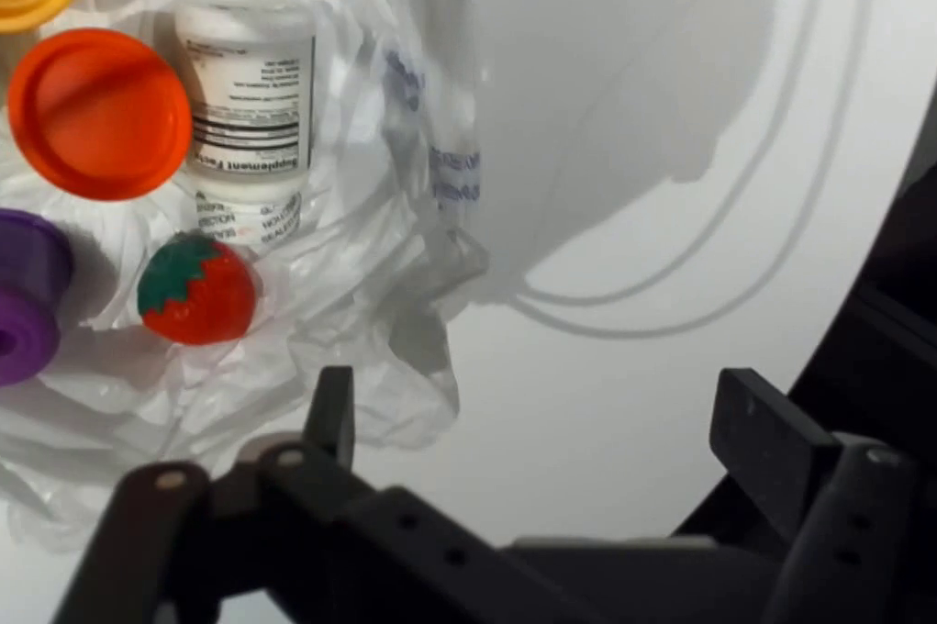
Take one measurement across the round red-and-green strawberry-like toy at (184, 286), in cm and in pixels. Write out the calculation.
True size ~ 4.8 cm
Edges: (145, 269), (251, 316)
Apparent size = sqrt((251 - 145)**2 + (316 - 269)**2) = 116 px
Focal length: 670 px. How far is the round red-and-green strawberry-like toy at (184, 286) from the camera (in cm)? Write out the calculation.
Distance = focal length * true size / apparent size = 670 * 4.8 / 116 = 27.7 cm
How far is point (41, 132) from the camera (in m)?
0.21
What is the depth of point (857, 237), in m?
0.45
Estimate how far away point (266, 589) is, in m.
0.12
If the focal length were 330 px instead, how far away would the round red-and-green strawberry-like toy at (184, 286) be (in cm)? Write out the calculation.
Distance = focal length * true size / apparent size = 330 * 4.8 / 116 = 13.7 cm
